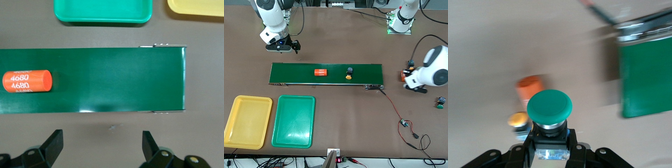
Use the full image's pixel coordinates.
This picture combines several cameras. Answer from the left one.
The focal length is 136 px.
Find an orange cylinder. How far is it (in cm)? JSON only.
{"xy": [27, 80], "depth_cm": 26.4}
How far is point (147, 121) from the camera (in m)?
0.40
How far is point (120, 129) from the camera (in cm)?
39.6
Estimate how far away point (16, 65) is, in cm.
30.6
